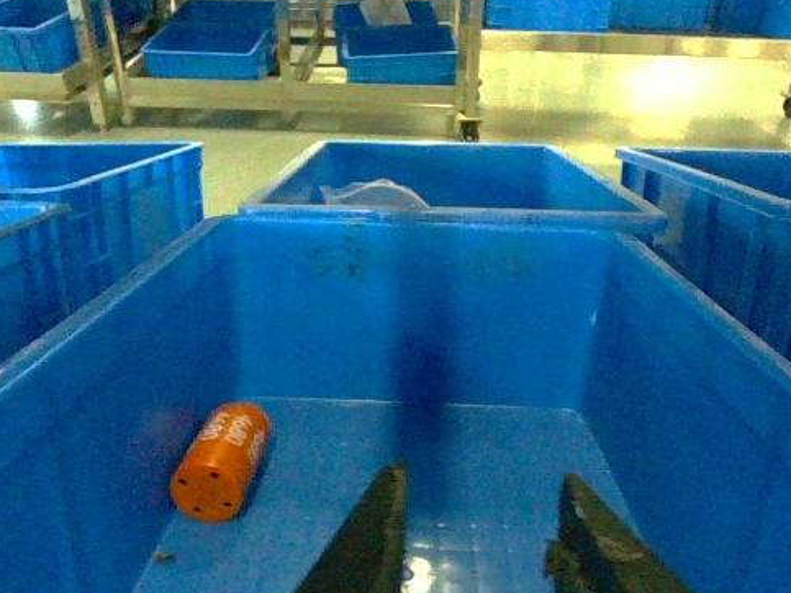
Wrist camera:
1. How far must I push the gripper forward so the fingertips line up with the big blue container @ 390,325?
Estimated 38.4 cm.
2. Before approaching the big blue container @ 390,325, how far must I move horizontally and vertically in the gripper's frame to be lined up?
Move 2.2 cm left and 19.2 cm down.
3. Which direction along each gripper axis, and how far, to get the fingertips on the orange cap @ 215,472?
You'd move 12.4 cm left, 20.2 cm down and 22.0 cm forward.
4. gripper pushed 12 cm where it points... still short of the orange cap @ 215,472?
yep
